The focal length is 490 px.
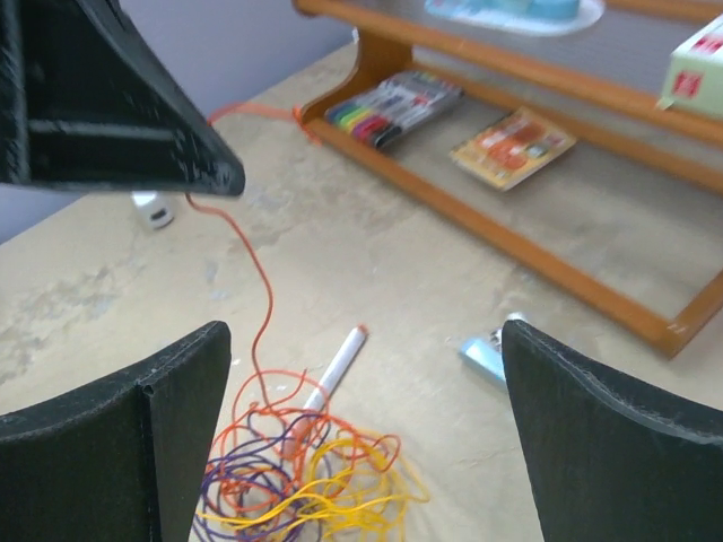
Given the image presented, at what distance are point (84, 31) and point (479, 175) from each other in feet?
1.269

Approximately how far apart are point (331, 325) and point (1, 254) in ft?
1.588

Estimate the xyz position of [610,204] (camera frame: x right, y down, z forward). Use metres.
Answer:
(0.234, -0.062, 0.455)

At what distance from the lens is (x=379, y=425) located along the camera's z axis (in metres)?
0.367

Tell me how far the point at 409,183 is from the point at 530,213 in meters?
0.124

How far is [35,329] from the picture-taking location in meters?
0.524

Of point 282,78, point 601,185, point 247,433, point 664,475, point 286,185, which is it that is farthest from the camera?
point 282,78

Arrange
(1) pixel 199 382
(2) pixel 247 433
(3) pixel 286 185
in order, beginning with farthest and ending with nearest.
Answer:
(3) pixel 286 185, (2) pixel 247 433, (1) pixel 199 382

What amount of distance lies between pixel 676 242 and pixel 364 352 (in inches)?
11.12

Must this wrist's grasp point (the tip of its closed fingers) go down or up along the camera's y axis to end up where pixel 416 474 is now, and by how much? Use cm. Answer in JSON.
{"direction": "down", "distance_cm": 12.4}

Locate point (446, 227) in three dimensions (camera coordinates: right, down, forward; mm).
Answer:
(84, -43, 486)

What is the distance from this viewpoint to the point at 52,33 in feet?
0.518

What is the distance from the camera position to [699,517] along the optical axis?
0.198ft

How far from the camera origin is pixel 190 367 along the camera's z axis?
4.57 inches

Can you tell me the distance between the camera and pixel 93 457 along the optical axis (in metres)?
0.076

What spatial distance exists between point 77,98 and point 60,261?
1.636 feet

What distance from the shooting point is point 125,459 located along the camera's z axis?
86 millimetres

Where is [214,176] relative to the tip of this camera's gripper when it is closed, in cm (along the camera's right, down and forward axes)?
(-6.2, -5.7, 5.6)

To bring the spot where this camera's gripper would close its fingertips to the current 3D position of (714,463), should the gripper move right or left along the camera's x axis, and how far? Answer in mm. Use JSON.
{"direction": "right", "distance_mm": 41}

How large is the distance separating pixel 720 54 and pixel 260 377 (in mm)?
381

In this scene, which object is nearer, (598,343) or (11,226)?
(598,343)

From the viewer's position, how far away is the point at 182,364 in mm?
111

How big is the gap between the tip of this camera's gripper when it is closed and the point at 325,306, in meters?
0.306

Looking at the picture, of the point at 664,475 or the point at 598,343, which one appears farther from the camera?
the point at 598,343

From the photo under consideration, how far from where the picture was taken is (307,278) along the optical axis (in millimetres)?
482

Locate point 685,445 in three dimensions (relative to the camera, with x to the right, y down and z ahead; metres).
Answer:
(0.042, 0.022, 0.061)

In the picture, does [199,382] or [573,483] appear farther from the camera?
[199,382]
